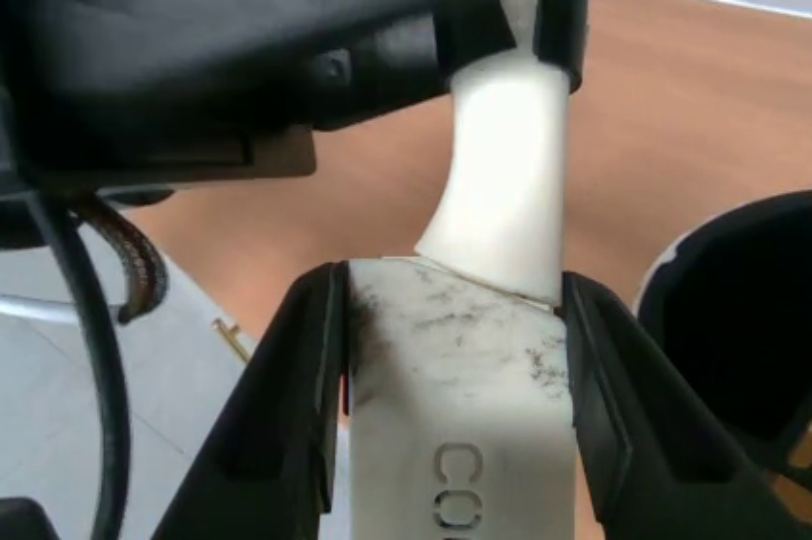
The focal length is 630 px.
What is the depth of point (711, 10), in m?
0.65
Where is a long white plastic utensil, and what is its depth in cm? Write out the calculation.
Position in the image: (504, 136)
Endpoints: (485, 283), (534, 58)
Size in the image = √((534 − 485)² + (283 − 58)²) = 230 px
Physical size ≈ 4.3 cm
Depth = focal length × physical size / size in the image = 630 × 4.3 / 230 = 11.8 cm
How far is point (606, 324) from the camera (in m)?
0.11
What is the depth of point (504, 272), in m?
0.12
